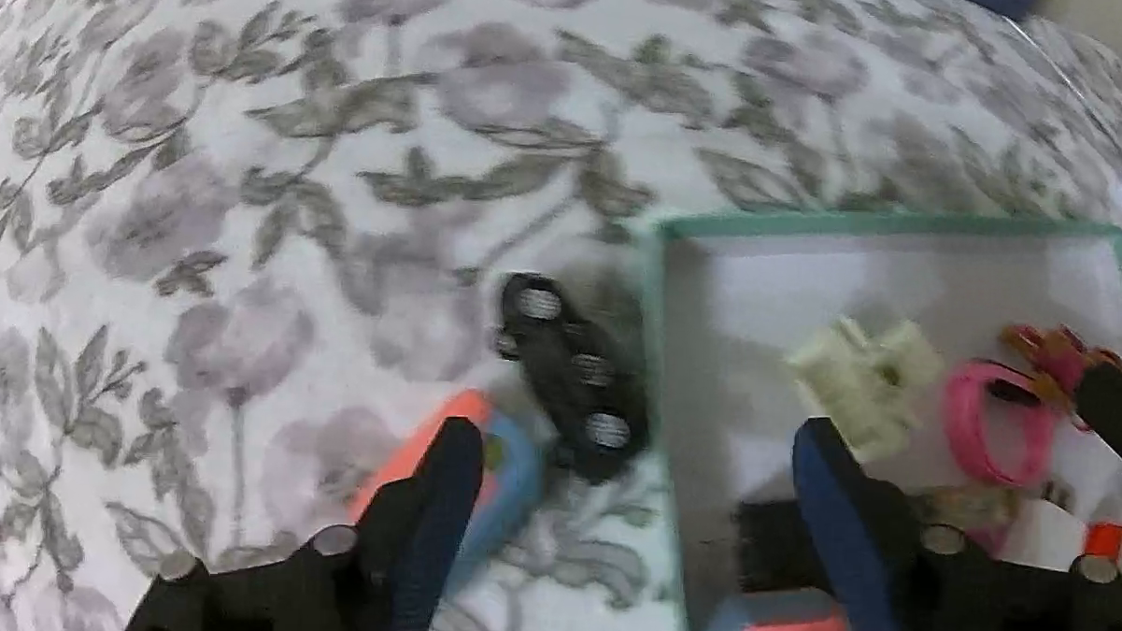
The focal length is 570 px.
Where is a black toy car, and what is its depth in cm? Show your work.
Location: (591, 398)
Opposite edges: (518, 274), (622, 467)
Size in pixels = sqrt((622 - 518)^2 + (467 - 274)^2) = 219 px
Physical size: about 6.9 cm
Distance = focal length * physical size / size in pixels = 570 * 6.9 / 219 = 18.0 cm
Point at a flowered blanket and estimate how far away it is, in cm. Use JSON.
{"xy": [223, 166], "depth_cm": 19.6}
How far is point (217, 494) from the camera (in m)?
0.161
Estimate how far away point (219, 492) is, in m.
0.161
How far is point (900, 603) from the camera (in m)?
0.065
